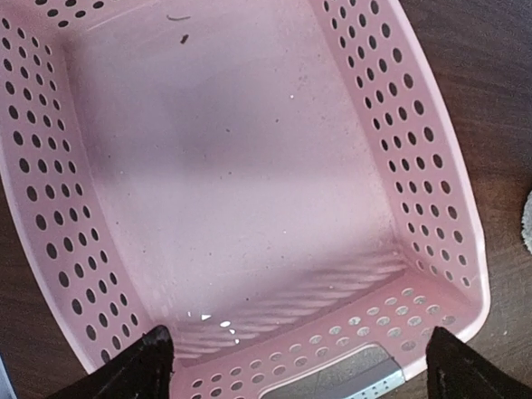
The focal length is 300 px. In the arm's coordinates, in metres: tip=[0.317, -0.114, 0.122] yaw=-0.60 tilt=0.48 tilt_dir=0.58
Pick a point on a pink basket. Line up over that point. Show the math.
Pink basket: at (233, 172)
Going straight down, the gripper lands at: (268, 270)
Error right in the picture ≈ -0.023 m
Error up in the picture ≈ 0.067 m
Picture right, in the arm's axes = (cos(yaw), sin(yaw)) = (cos(-0.60), sin(-0.60)) = (0.825, -0.565)
Picture up, in the arm's axes = (-sin(yaw), cos(yaw)) = (0.565, 0.825)
Move = error right × picture right + error up × picture up = -0.023 × (0.825, -0.565) + 0.067 × (0.565, 0.825) = (0.019, 0.068) m
Target = tip + move = (0.317, -0.114) + (0.019, 0.068) = (0.336, -0.046) m
Length of the move = √(0.019² + 0.068²) = 0.071 m
Lined up before moving (within 0.02 m)? 0.071 ≥ 0.02, so no
